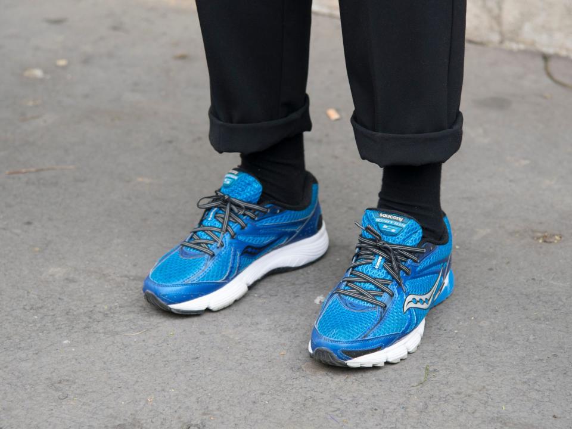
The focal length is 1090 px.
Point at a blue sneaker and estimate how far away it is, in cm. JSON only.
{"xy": [236, 246], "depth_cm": 158.3}
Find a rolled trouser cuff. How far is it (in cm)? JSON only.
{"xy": [409, 145], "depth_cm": 141.4}
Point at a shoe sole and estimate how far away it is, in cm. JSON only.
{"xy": [252, 274], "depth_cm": 161.1}
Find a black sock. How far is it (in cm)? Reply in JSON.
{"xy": [415, 196], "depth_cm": 150.7}
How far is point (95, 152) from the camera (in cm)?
208.6
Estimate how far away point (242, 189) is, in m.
1.602
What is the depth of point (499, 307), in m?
1.554
